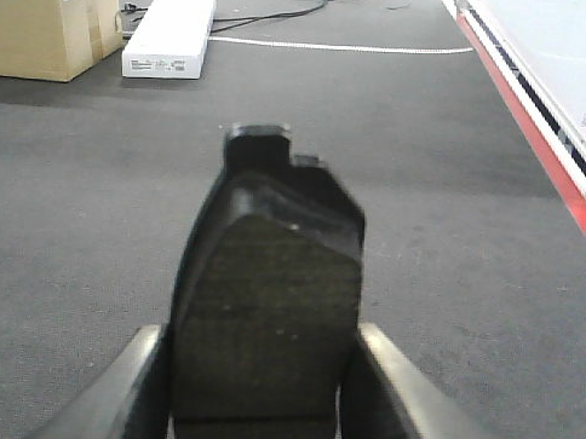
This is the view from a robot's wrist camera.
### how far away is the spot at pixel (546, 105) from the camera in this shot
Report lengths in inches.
39.0

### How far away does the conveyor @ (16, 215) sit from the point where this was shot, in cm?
65.7

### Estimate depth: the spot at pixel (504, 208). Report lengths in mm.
728

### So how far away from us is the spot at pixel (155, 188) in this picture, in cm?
72.9

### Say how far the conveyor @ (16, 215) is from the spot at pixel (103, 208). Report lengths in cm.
9.5

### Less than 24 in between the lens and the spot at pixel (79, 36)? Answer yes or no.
no

